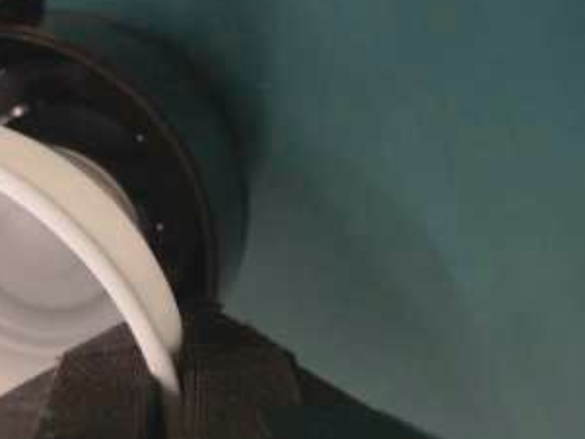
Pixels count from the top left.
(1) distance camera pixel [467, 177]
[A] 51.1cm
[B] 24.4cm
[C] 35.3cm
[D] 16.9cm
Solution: B
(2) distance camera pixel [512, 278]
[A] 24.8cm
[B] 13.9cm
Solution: A
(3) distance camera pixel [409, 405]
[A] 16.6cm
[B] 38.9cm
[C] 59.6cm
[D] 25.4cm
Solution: D
